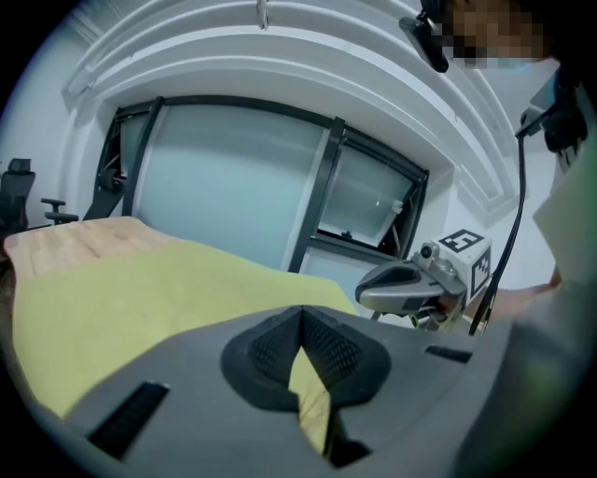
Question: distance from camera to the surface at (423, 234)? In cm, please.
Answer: 87.2 cm

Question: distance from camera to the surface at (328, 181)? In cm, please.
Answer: 83.2 cm

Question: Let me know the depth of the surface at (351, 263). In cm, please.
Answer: 105.5 cm

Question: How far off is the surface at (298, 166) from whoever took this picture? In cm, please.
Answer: 87.5 cm

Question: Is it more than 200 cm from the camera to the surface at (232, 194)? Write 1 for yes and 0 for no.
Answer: 0

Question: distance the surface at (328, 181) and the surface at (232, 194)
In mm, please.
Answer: 639 mm

